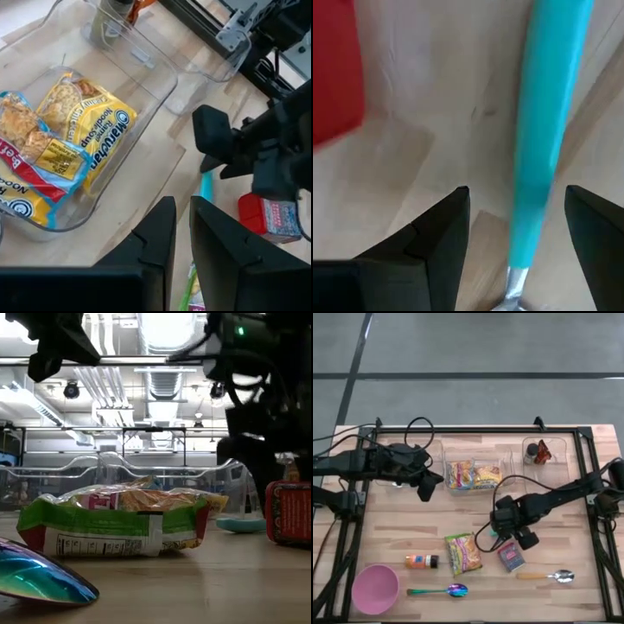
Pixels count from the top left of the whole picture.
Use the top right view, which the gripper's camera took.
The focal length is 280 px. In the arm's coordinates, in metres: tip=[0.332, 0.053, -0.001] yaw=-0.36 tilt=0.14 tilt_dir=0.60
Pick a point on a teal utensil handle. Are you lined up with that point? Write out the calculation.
Teal utensil handle: at (546, 129)
Where the gripper would land: (524, 202)
Gap right in the image ≈ 0.007 m
Gap up in the image ≈ 0.028 m
Image right, in the arm's axes = (cos(yaw), sin(yaw)) = (cos(-0.36), sin(-0.36)) = (0.936, -0.352)
Image up, in the arm's axes = (-sin(yaw), cos(yaw)) = (0.352, 0.936)
Move = gap right × image right + gap up × image up = 0.007 × (0.936, -0.352) + 0.028 × (0.352, 0.936) = (0.016, 0.024) m
New position = tip + move = (0.332, 0.053) + (0.016, 0.024) = (0.348, 0.077) m
Length of the move = √(0.016² + 0.024²) = 0.029 m
Lined up (within 0.02 m)? 0.029 ≥ 0.02, so no
